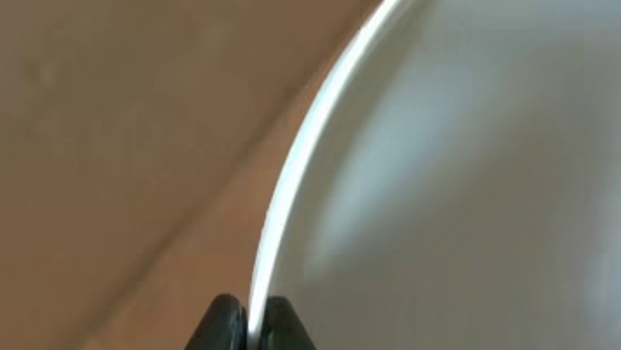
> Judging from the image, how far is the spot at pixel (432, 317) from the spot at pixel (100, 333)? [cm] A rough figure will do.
64 cm
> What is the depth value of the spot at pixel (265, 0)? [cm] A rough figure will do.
50 cm
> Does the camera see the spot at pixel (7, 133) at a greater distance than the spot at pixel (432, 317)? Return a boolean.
true
